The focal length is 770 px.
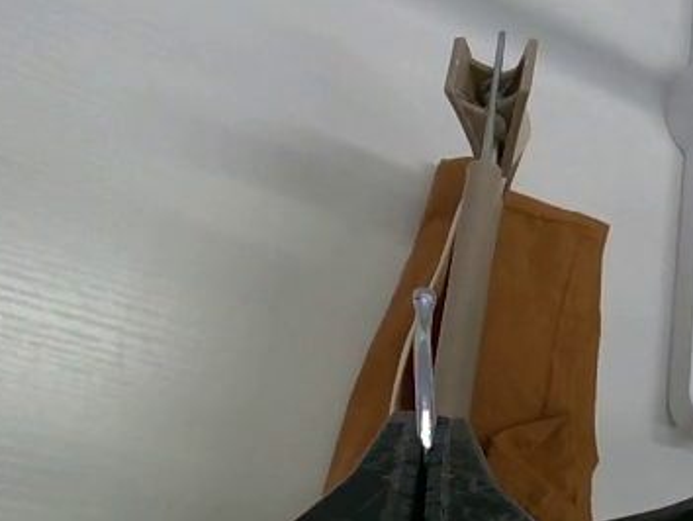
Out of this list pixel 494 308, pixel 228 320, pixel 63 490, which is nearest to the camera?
pixel 63 490

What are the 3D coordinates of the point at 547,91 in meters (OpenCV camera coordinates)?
(0.104, -0.088, 0.398)

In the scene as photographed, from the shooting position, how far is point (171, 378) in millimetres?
324

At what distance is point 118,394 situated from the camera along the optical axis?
0.318 meters

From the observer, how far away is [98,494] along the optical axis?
30.8 centimetres

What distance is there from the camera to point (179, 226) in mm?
338

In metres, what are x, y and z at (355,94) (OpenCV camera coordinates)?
(0.005, -0.076, 0.370)

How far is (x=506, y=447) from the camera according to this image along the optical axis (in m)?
0.345

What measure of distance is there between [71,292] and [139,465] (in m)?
0.074

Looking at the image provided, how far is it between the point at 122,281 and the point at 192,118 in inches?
3.01

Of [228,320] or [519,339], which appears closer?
[228,320]

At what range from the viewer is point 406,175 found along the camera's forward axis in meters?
0.368

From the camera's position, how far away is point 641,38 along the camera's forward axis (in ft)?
1.379

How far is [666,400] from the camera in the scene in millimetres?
378

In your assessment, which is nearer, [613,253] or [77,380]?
[77,380]

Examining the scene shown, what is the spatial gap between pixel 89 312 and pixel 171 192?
2.35 inches

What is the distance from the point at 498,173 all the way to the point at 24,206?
7.87 inches

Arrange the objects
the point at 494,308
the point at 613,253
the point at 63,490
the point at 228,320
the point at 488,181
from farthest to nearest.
the point at 613,253, the point at 494,308, the point at 228,320, the point at 63,490, the point at 488,181

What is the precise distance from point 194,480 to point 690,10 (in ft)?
1.208

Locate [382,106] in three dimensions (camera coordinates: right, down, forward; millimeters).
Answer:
(18, -72, 373)

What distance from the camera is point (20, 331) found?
31.5 cm

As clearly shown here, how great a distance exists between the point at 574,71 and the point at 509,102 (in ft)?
0.647

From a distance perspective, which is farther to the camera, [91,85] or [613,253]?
[613,253]
